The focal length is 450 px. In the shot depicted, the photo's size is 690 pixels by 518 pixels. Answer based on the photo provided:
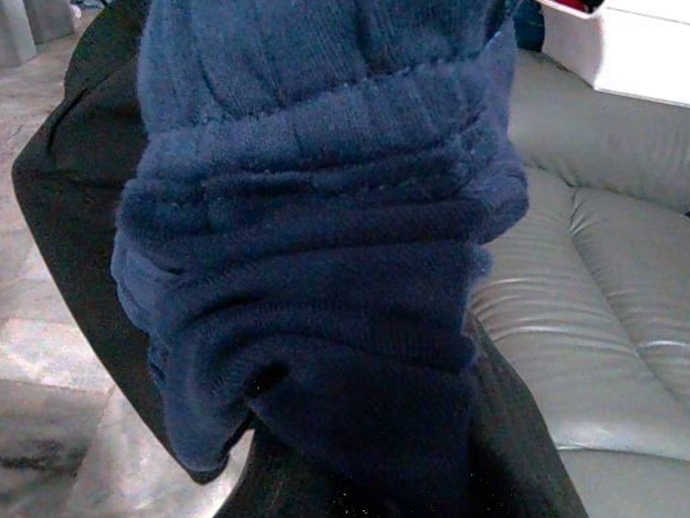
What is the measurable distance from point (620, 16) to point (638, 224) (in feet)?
1.25

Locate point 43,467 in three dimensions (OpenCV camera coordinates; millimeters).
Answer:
(-509, 352, 764)

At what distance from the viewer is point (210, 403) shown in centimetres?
6.7

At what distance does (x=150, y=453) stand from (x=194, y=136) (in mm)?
874

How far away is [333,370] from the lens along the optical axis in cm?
5.8

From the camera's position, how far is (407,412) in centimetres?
5.8

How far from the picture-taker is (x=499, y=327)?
0.58 meters

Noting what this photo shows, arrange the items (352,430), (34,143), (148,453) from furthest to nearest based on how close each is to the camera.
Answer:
(148,453)
(34,143)
(352,430)

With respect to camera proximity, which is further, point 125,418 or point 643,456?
point 125,418

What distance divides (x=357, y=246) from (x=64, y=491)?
90.2 cm

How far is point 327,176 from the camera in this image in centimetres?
6.0

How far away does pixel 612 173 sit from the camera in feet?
2.89

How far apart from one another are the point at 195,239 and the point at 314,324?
21mm

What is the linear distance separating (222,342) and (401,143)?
1.44 inches

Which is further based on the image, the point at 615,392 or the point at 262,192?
the point at 615,392

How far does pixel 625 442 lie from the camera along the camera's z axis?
18.88 inches

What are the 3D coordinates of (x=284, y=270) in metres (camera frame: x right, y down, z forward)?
(-0.008, 0.002, 0.060)

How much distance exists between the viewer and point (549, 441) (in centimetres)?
6.4

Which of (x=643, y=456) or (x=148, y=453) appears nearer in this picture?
(x=643, y=456)

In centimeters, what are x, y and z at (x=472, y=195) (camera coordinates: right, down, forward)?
(1.7, -0.9, 6.1)

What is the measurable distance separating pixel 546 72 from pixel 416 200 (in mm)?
999

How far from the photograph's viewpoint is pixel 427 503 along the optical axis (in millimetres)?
57

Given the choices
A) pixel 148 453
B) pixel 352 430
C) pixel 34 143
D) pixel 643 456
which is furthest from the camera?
pixel 148 453
